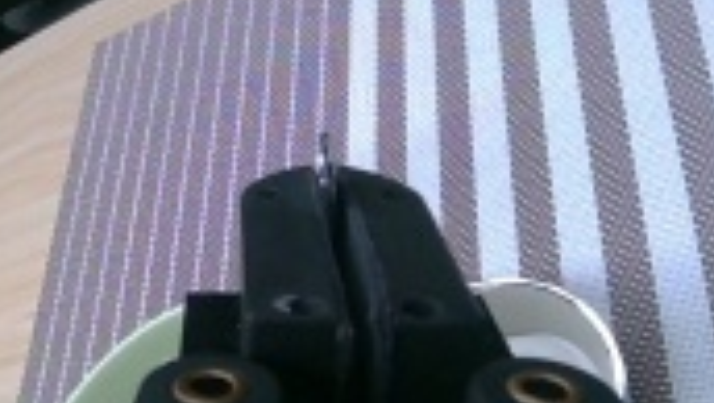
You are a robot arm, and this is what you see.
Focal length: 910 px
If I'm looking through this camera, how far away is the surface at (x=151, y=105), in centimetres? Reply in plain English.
Roughly 38.7cm.
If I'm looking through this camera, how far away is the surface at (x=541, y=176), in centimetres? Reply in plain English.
Roughly 26.6cm.
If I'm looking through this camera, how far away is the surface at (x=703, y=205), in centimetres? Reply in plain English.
Roughly 23.7cm.
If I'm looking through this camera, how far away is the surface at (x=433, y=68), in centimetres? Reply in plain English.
Roughly 30.6cm.
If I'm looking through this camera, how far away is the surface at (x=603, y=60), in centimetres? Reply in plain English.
Roughly 27.2cm.
